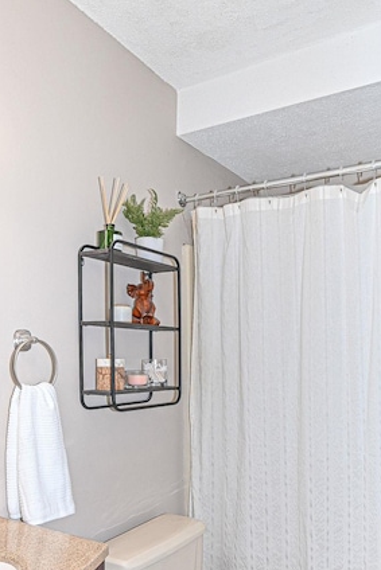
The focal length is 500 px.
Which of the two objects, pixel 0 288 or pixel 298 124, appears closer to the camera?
pixel 0 288

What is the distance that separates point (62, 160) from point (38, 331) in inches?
22.0

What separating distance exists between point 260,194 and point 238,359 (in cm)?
104

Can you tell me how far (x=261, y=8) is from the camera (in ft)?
6.06

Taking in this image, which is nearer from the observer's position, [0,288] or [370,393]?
[0,288]

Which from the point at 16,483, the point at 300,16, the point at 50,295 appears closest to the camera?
the point at 16,483

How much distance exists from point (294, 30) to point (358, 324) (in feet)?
3.47

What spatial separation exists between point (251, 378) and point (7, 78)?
4.32 feet

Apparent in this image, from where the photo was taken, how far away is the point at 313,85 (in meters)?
1.98

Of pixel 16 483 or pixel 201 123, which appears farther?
pixel 201 123

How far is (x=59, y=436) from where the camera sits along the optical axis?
4.63 feet

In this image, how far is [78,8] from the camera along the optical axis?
184 cm

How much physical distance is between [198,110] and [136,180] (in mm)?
459

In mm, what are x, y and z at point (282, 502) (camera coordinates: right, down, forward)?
(364, 873, 1874)

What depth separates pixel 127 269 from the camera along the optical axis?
192 centimetres

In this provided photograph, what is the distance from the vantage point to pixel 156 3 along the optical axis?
1832 millimetres

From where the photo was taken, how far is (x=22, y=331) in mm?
1455

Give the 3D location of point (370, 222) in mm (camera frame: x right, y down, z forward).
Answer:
(648, -201, 1875)

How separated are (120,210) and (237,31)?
2.44 ft

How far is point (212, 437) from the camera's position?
6.89 feet

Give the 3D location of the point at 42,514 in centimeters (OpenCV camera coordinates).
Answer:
(-41, 65, 131)

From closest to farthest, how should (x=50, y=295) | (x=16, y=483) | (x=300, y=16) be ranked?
(x=16, y=483) < (x=50, y=295) < (x=300, y=16)

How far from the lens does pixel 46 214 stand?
160 centimetres
